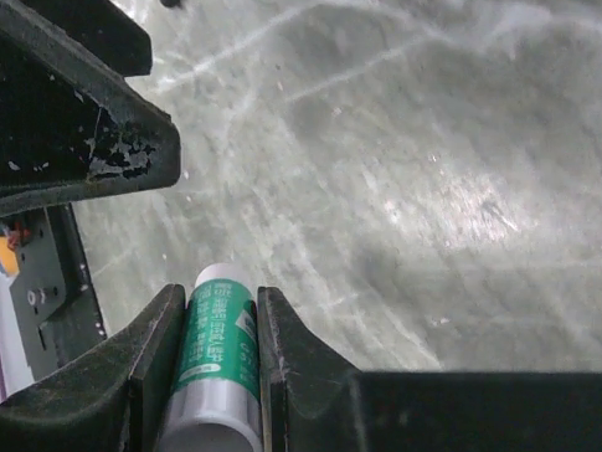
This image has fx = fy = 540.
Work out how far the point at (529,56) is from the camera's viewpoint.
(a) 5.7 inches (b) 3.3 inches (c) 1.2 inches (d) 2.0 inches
a
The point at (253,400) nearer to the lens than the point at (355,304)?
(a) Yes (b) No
a
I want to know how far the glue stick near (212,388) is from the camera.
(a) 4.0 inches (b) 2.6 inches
a
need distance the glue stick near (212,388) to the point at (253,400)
0.3 inches
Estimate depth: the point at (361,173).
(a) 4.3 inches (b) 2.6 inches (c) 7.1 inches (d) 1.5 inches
c
